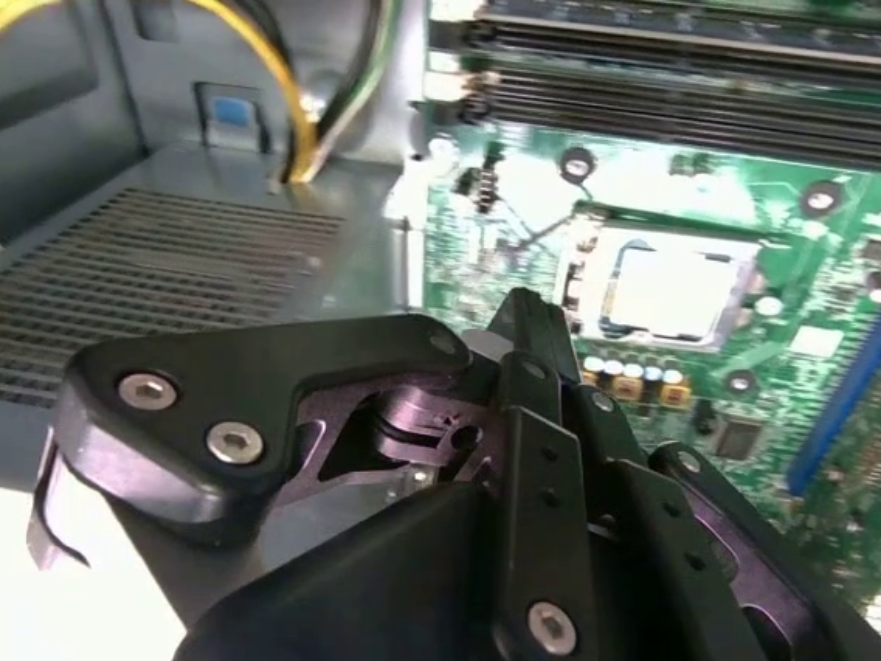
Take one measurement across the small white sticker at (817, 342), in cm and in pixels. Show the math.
Actual size ≈ 1.5 cm
Opposite edges: (794, 339), (839, 345)
Apparent size = √((839 − 794)² + (345 − 339)²) = 45 px
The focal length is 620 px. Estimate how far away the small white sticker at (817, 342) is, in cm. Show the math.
Depth = focal length × actual size ÷ apparent size = 620 × 1.5 ÷ 45 = 20.7 cm
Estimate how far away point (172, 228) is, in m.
0.170
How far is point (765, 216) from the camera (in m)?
0.189
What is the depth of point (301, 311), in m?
0.143
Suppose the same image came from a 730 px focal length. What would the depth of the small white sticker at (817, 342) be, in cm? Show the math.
Depth = focal length × actual size ÷ apparent size = 730 × 1.5 ÷ 45 = 24.3 cm
